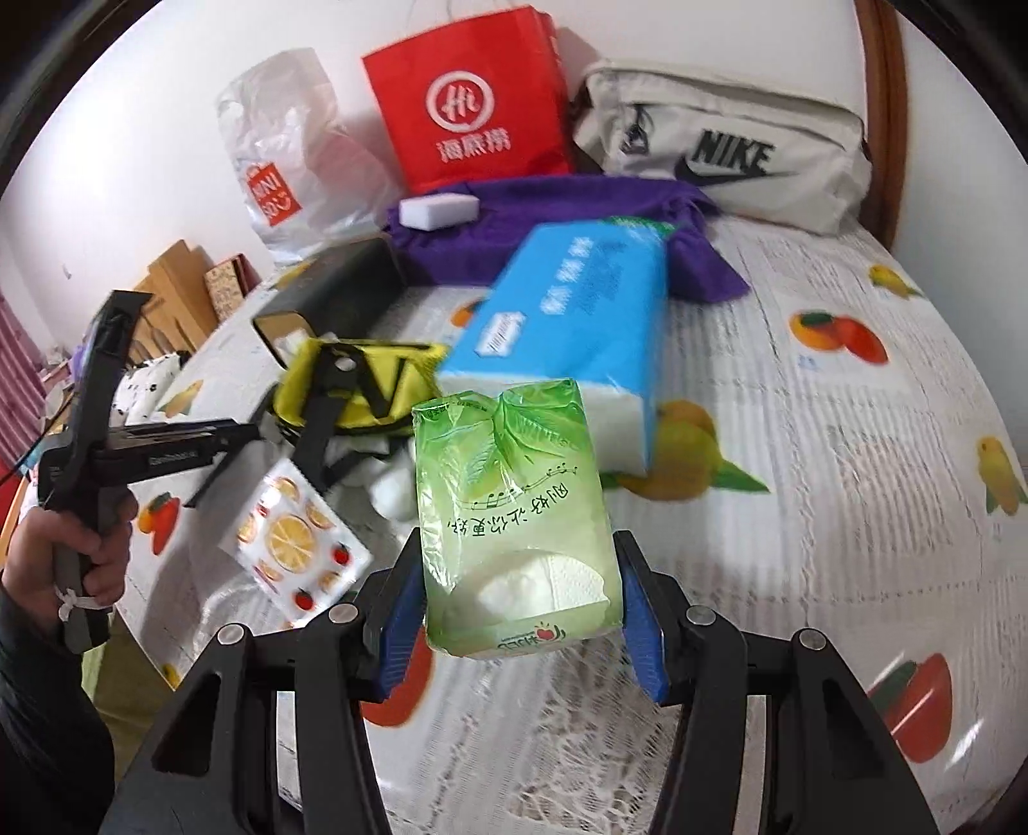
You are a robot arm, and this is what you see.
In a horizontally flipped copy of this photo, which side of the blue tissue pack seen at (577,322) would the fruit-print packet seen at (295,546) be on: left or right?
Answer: Right
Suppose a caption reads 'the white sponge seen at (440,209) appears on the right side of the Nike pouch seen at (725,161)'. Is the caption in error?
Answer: Yes
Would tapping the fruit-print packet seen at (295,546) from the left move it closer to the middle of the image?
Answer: Yes
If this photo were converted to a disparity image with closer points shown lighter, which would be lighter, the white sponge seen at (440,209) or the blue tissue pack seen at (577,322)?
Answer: The blue tissue pack
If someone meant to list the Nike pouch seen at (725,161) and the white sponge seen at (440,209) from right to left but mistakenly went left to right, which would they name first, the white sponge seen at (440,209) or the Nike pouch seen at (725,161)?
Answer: The white sponge
